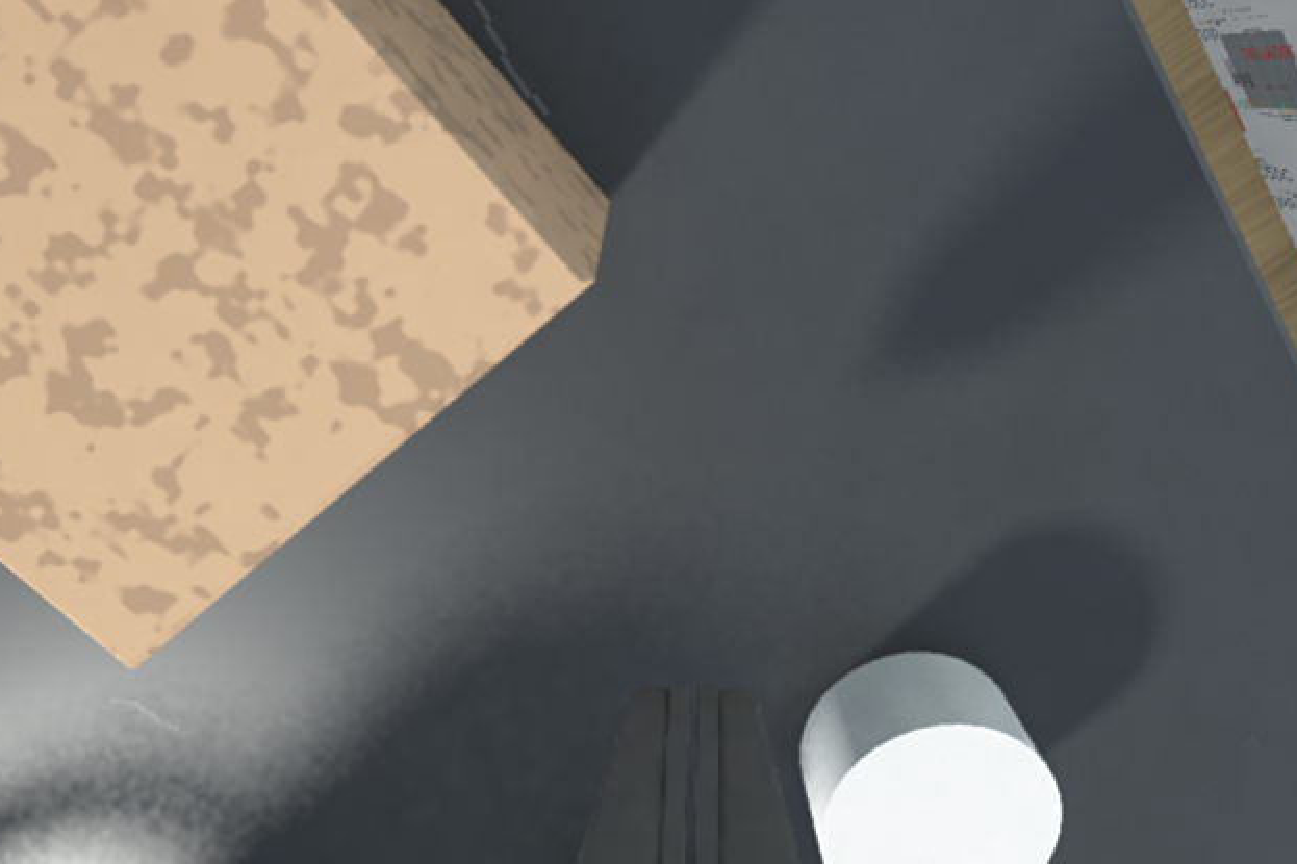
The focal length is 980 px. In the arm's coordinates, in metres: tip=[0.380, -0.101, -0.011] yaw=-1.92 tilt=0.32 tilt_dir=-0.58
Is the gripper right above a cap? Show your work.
Cap: at (925, 769)
Spot straight below the gripper: (680, 581)
Error right in the picture ≈ 0.034 m
Error up in the picture ≈ -0.020 m
Picture right, in the arm's axes = (cos(yaw), sin(yaw)) = (cos(-1.92), sin(-1.92)) = (-0.342, -0.940)
Picture up, in the arm's axes = (-sin(yaw), cos(yaw)) = (0.940, -0.342)
Move = error right × picture right + error up × picture up = 0.034 × (-0.342, -0.940) + (-0.020) × (0.940, -0.342) = (-0.030, -0.025) m
Goal = tip + move = (0.380, -0.101) + (-0.030, -0.025) = (0.350, -0.126) m
Length of the move = √((-0.030)² + (-0.025)²) = 0.039 m
Lined up (within 0.02 m)? 0.039 ≥ 0.02, so no
